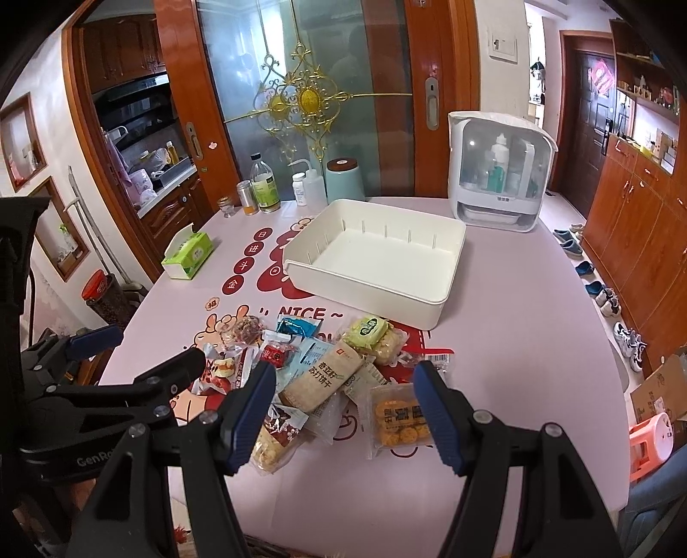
1. If one arm comes in from the left edge of the photo and another from the right, which arm is nearer to the green tissue box at (189, 249), right or left?
left
2. If claim one is that the white bin at (382, 260) is narrower than the green tissue box at (189, 249) and claim two is that the white bin at (382, 260) is wider than the green tissue box at (189, 249), which is accurate, claim one or claim two?
claim two
3. Which of the white bin at (382, 260) or the green tissue box at (189, 249) would be the wrong answer to 'which is bigger in real life?'
the green tissue box
